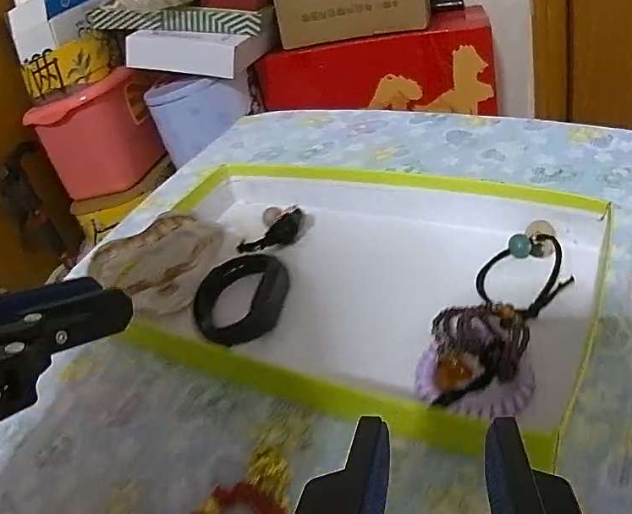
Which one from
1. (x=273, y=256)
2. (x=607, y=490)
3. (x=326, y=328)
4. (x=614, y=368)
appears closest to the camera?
(x=607, y=490)

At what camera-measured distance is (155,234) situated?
12.10 inches

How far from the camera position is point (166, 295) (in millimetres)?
316

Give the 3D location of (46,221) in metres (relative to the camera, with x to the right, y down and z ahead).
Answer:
(-0.529, -0.077, 0.913)

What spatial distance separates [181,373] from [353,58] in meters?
0.671

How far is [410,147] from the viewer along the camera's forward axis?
408 mm

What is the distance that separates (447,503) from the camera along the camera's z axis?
7.14 inches

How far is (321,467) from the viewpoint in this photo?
0.691ft

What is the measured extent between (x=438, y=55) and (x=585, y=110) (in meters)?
0.351

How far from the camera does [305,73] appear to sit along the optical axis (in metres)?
0.840

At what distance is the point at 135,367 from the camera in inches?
11.53

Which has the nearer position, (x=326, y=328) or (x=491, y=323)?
(x=491, y=323)

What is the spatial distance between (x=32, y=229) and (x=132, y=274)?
741 mm

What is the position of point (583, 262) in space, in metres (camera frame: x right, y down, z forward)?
(0.145, 0.002, 0.258)

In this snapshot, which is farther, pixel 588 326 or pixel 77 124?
pixel 77 124

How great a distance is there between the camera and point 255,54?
81.9 centimetres

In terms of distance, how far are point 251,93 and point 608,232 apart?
735mm

